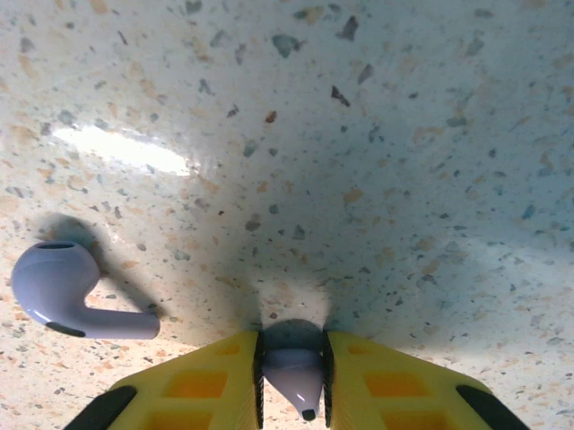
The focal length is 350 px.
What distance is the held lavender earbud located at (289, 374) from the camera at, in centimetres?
about 8.5 cm
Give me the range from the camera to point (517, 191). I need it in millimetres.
about 67 mm
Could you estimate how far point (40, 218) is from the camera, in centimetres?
about 7.3 cm
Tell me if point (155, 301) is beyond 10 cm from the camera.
no
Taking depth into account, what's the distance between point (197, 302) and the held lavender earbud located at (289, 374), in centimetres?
about 2.8 cm
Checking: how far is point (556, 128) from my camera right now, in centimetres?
about 6.0 cm
